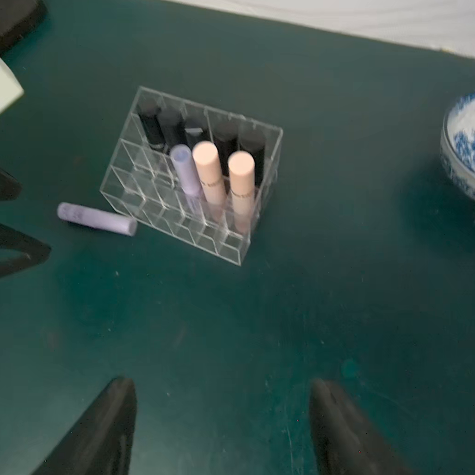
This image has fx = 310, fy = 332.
**Question:** Is the organizer @ [237, 248] leftward or rightward of the gripper? Reply in plain English.
**Answer:** Right, as far as I can tell.

**Question:** Along the tool's pointing axis, how far past the tip is the organizer @ [237, 248]? Reply in plain English.
**Answer:** Close to 19.3 cm.

